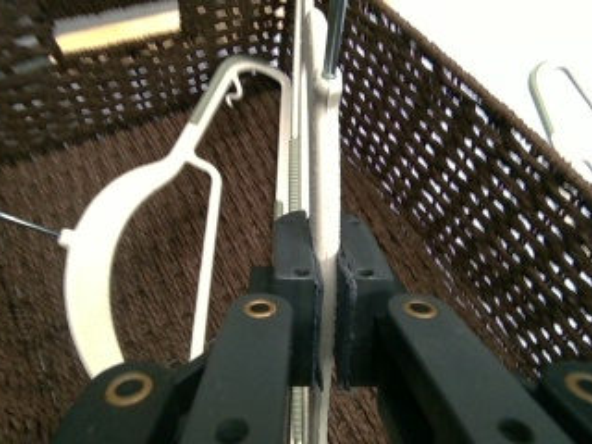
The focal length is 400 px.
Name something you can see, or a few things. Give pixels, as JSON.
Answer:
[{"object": "thin cream plastic hanger bar", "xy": [324, 197]}]

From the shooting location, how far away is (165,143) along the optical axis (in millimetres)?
304

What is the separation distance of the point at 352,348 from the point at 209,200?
0.727 ft

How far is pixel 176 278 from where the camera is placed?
0.26 m

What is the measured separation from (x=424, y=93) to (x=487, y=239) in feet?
0.31

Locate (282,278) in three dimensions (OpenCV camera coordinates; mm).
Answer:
(-3, 11, 78)

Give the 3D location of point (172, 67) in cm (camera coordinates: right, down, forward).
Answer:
(-9.1, -11.4, 29.2)

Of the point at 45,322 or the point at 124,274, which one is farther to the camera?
the point at 124,274

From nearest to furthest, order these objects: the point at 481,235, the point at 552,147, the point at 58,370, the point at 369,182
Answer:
the point at 552,147 → the point at 58,370 → the point at 481,235 → the point at 369,182

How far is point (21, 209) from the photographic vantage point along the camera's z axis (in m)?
0.26

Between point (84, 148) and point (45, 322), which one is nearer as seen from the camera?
point (45, 322)

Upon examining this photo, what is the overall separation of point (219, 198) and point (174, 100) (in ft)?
0.30

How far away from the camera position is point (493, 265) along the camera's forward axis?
24.9 cm

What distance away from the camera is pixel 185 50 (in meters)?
0.29

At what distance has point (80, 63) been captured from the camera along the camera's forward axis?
0.826ft

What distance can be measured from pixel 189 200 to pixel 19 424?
0.530 feet

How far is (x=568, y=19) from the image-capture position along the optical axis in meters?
0.52

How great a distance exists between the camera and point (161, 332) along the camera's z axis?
0.779 ft
